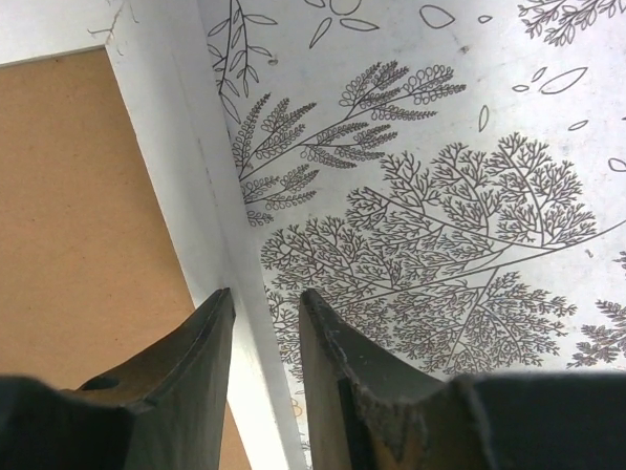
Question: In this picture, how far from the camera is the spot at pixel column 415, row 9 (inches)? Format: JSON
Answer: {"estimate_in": 4.8}

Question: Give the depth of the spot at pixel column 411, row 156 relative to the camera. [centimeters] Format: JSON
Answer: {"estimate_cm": 14.4}

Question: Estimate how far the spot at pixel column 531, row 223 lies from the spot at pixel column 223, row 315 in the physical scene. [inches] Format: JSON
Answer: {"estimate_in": 4.0}

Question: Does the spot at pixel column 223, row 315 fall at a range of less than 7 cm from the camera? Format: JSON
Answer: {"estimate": false}

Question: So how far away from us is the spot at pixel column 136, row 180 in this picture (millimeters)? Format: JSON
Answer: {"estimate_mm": 138}

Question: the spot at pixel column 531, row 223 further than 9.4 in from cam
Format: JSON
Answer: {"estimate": false}

